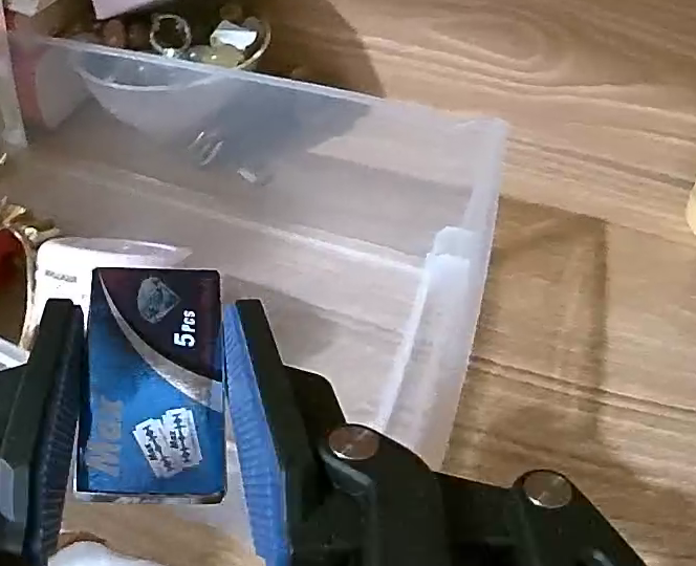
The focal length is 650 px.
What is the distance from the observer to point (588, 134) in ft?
1.153

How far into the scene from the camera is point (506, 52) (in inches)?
13.12

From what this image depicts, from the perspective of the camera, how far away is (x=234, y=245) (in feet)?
0.958

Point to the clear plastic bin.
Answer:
(462, 189)

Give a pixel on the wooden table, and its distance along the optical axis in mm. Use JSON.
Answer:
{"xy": [577, 340], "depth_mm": 278}

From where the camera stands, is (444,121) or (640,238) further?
(640,238)

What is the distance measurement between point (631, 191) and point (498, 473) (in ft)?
0.636

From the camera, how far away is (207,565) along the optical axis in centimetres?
19.9

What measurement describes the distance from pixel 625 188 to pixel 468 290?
0.686ft

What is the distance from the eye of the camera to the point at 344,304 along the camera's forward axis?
10.93 inches

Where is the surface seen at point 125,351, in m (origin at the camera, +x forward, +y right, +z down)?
(0.108, -0.038, 0.013)

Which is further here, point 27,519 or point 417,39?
point 417,39

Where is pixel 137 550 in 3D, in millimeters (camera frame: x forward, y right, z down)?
(198, -63, 92)

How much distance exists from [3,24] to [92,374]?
25.3cm

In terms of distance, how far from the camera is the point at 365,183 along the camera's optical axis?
0.924ft

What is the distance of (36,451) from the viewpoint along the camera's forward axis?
72 millimetres

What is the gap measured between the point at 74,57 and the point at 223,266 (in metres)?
0.121

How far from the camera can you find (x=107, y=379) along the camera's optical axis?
0.106 metres
